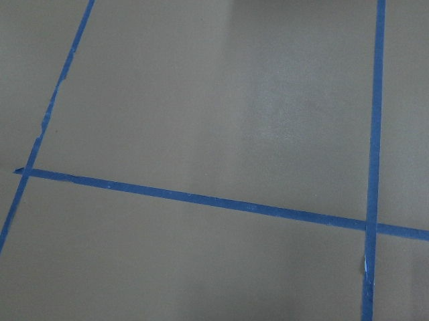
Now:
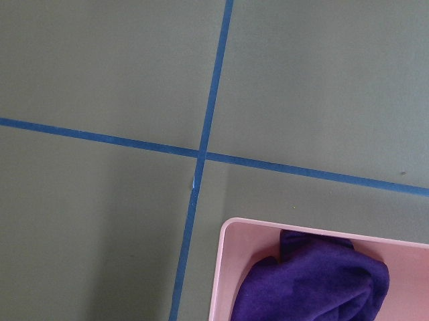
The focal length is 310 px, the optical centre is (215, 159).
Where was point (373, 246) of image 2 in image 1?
out of view
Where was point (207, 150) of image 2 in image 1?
[377, 221]
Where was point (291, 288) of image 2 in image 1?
out of view
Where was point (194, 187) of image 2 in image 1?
[366, 270]
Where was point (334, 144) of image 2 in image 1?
out of view
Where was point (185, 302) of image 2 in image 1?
out of view
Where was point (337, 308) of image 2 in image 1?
out of view
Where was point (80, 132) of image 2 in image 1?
[216, 200]
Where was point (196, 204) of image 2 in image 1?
[373, 295]
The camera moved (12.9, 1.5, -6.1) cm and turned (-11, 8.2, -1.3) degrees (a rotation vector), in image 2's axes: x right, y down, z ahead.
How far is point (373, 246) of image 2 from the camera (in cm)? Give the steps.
Same point in image 1: out of view, so can't triangulate
Depth ≈ 39.2 cm
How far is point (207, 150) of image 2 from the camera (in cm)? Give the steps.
Same point in image 1: (377, 221)
Lens distortion: small
With the camera's turn undone = (377, 221) rotated by (11, -8.2, 1.3) degrees = (321, 162)
Shift in x = 321 - 207 = 114 px
Pixels from centre = 321 - 215 = 106 px
Depth = (focal length × move right - pixels from centre × move ahead) / shift = (310 × 12.9 - 106 × (-6.1)) / 114 = (3999 - (-646.6)) / 114 = 4645.6 / 114 = 40.8 cm
